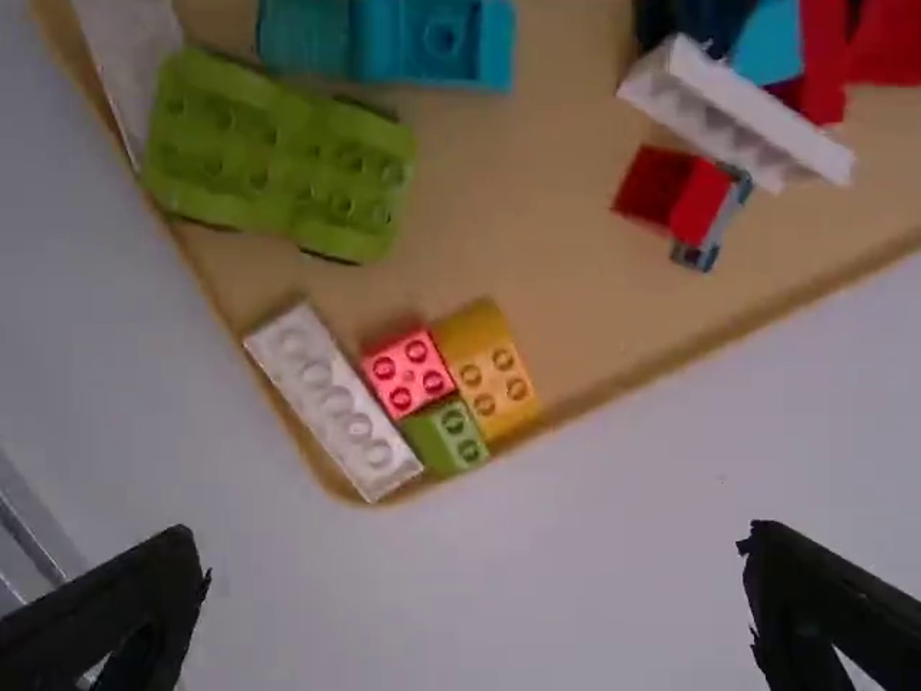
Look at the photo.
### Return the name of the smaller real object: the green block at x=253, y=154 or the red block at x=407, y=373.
the red block

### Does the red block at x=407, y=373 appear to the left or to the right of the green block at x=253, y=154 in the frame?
right

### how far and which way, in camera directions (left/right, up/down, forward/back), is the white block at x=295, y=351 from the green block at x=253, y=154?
right: 0.3 centimeters, down: 7.4 centimeters, forward: 4.0 centimeters

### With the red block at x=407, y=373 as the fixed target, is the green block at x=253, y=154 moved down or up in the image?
down

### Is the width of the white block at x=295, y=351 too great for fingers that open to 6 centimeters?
no

